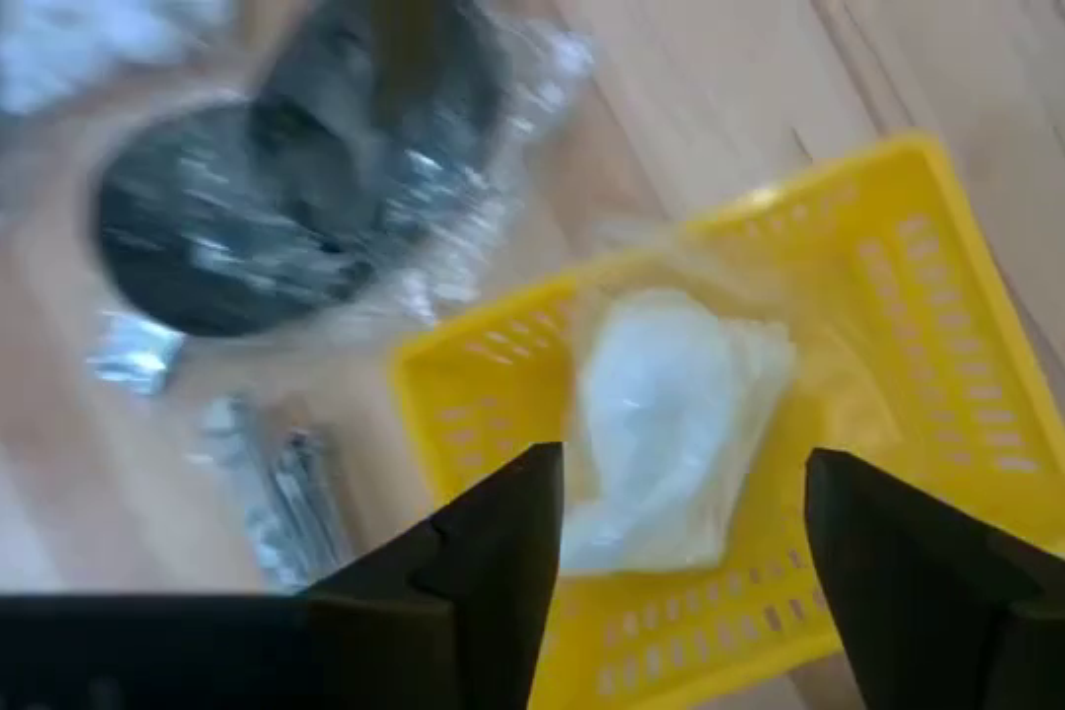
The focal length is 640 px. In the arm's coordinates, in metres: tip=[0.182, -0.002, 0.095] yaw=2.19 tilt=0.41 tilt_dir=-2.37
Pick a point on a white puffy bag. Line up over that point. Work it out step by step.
White puffy bag: pixel (673, 426)
Spot straight below the gripper: (679, 441)
Offset right in the picture ≈ -0.001 m
Offset up in the picture ≈ 0.003 m
Picture right, in the arm's axes = (cos(yaw), sin(yaw)) = (cos(2.19), sin(2.19)) = (-0.580, 0.814)
Picture up, in the arm's axes = (-sin(yaw), cos(yaw)) = (-0.814, -0.580)
Move = offset right × picture right + offset up × picture up = -0.001 × (-0.580, 0.814) + 0.003 × (-0.814, -0.580) = (-0.002, -0.003) m
Target = tip + move = (0.182, -0.002) + (-0.002, -0.003) = (0.180, -0.005) m
Distance to move = √((-0.002)² + (-0.003)²) = 0.004 m
Lined up to begin with (within 0.02 m)? 0.004 < 0.02, so yes
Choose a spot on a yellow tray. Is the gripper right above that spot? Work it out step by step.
Yellow tray: pixel (918, 296)
Spot straight below the gripper: (679, 441)
Offset right in the picture ≈ 0.069 m
Offset up in the picture ≈ 0.039 m
Picture right, in the arm's axes = (cos(yaw), sin(yaw)) = (cos(2.19), sin(2.19)) = (-0.580, 0.814)
Picture up, in the arm's axes = (-sin(yaw), cos(yaw)) = (-0.814, -0.580)
Move = offset right × picture right + offset up × picture up = 0.069 × (-0.580, 0.814) + 0.039 × (-0.814, -0.580) = (-0.072, 0.034) m
Target = tip + move = (0.182, -0.002) + (-0.072, 0.034) = (0.110, 0.032) m
Distance to move = √((-0.072)² + 0.034²) = 0.080 m
Lined up (within 0.02 m)? 0.080 ≥ 0.02, so no
